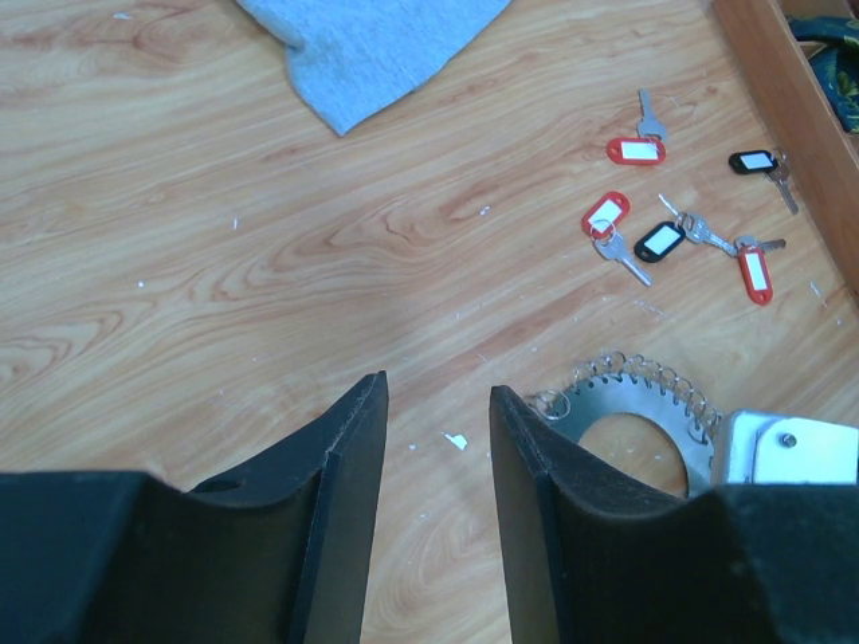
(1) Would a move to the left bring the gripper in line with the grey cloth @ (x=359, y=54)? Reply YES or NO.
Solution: YES.
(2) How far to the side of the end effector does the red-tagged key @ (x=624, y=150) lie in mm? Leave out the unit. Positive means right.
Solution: 141
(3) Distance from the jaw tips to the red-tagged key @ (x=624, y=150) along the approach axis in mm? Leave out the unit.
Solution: 290
